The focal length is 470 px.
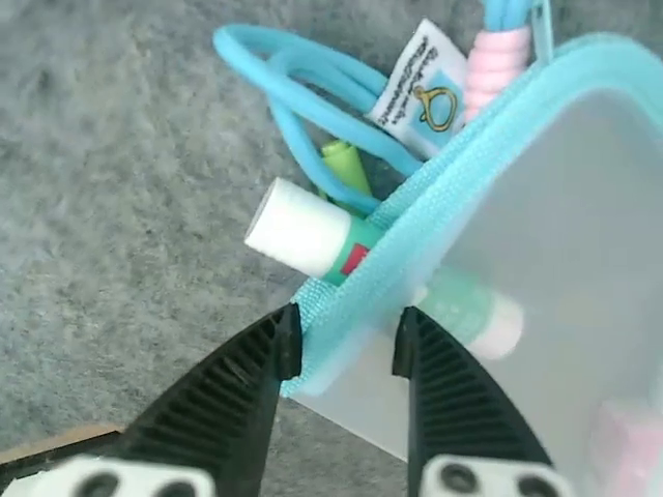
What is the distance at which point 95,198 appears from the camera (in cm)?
14.2

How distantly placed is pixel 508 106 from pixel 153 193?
0.103m

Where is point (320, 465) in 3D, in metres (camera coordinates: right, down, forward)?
(-0.009, 0.086, 0.187)

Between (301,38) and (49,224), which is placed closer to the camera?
(301,38)

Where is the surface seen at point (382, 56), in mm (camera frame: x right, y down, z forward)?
(11, -52, 126)

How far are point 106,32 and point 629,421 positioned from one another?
8.56 inches

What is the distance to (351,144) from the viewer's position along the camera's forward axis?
0.430 feet

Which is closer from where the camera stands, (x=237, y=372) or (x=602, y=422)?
(x=237, y=372)

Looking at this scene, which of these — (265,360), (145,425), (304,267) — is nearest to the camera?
(145,425)

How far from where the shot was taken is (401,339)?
12.1 cm

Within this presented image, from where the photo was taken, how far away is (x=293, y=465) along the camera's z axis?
18.7 cm

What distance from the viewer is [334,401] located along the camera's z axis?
0.174 m

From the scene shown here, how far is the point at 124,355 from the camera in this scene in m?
0.165

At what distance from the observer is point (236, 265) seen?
151 millimetres

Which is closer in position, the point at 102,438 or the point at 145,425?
the point at 145,425

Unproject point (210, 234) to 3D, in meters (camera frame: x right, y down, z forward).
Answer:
(-0.041, -0.005, 0.147)

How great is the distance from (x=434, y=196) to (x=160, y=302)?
97 mm

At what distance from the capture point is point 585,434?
0.596 ft

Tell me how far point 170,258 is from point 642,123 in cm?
14.6

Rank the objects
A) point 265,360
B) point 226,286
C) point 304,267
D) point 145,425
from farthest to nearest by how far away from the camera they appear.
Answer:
point 226,286 → point 304,267 → point 265,360 → point 145,425

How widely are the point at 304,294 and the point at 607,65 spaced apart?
0.106m

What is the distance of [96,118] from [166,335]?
74 millimetres

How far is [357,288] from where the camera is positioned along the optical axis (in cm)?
12.8
